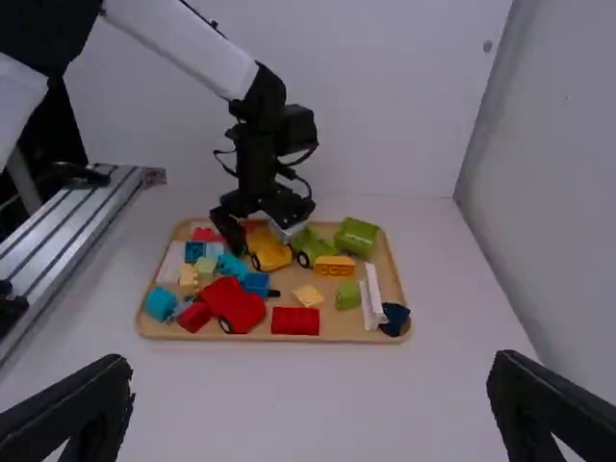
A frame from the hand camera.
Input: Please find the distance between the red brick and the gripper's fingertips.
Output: Roughly 41.7 centimeters
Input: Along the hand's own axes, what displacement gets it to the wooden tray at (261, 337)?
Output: Left 6.5 centimeters, then down 26.4 centimeters, then forward 31.7 centimeters
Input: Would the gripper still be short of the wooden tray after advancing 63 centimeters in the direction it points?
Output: No
